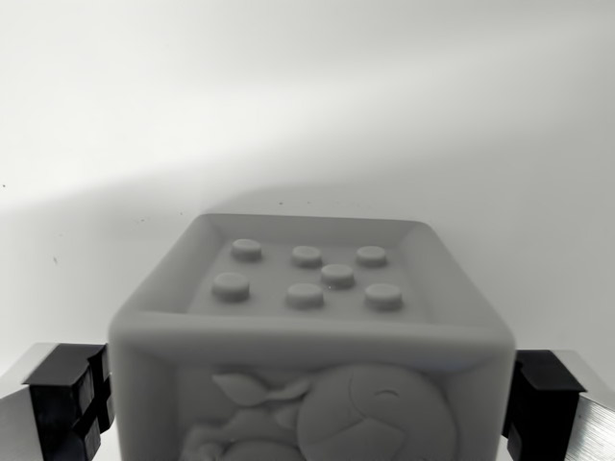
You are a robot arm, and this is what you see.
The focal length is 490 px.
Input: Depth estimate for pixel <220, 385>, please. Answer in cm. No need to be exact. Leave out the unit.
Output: 7
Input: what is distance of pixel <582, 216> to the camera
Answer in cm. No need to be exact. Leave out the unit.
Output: 11
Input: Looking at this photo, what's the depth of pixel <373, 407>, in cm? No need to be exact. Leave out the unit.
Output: 7
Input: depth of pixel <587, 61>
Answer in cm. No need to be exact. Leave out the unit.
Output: 10
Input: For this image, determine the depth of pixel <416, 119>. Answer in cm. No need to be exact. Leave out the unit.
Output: 11
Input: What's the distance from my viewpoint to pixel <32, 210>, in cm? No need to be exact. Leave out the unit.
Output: 11
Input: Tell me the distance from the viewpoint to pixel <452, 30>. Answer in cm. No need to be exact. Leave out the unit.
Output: 10
